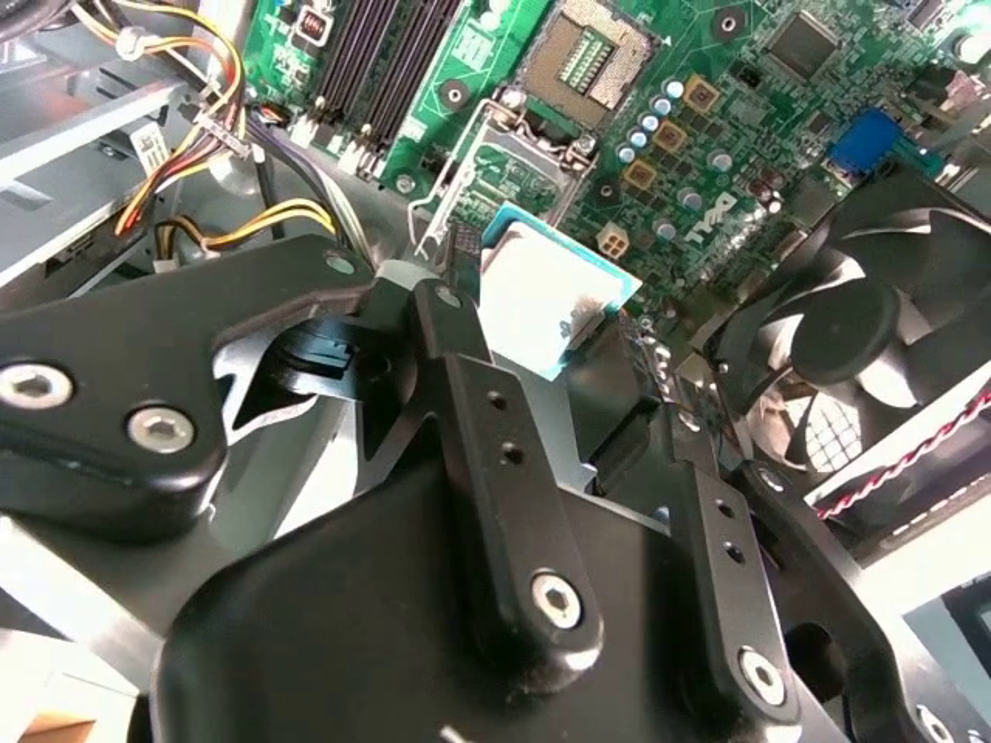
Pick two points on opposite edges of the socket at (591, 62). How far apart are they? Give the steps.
Real size: about 4.0 cm
Edge pixels: (542, 32), (630, 87)
Size in pixels = sqrt((630 - 542)^2 + (87 - 32)^2) = 104 px
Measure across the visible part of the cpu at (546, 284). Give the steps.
Real size: about 3.5 cm
Edge pixels: (502, 357), (573, 241)
Size in pixels = sqrt((573 - 502)^2 + (357 - 241)^2) = 136 px
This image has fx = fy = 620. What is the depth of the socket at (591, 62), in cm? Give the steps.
Depth = focal length * real size / size in pixels = 620 * 4.0 / 104 = 23.8 cm
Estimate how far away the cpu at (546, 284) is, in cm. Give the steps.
Depth = focal length * real size / size in pixels = 620 * 3.5 / 136 = 16.0 cm
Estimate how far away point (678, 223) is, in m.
0.272
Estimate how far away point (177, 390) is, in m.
0.069
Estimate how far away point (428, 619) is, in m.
0.063
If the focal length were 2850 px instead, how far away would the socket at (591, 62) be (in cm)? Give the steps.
Depth = focal length * real size / size in pixels = 2850 * 4.0 / 104 = 109.6 cm
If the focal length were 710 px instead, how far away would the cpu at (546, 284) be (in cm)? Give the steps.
Depth = focal length * real size / size in pixels = 710 * 3.5 / 136 = 18.3 cm
